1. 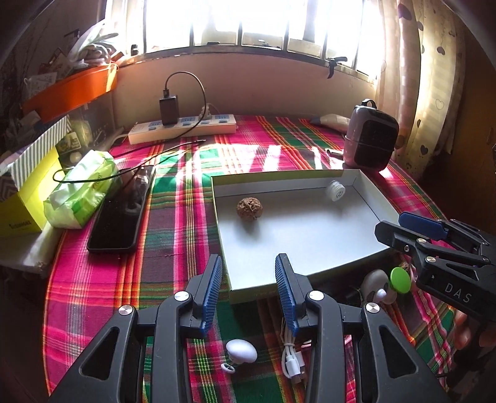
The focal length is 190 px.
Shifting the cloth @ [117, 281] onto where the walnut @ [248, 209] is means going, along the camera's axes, 14 centimetres right, 8 centimetres up and 6 centimetres forward.
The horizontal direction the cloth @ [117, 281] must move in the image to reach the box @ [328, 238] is right.
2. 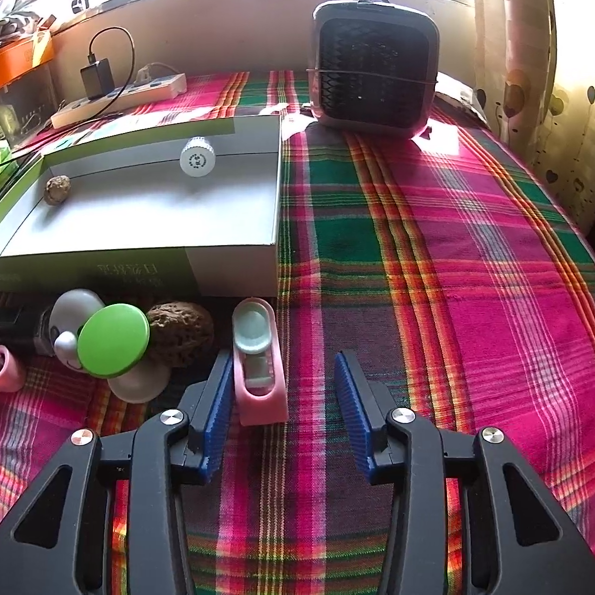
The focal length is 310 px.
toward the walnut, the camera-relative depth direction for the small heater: closer
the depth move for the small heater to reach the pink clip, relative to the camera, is closer
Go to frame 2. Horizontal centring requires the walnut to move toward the right.
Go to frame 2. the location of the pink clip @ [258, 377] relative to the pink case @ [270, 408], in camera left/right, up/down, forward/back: 0 centimetres left, 1 centimetre up and 0 centimetres forward
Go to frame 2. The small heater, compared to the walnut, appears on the right side in the image.
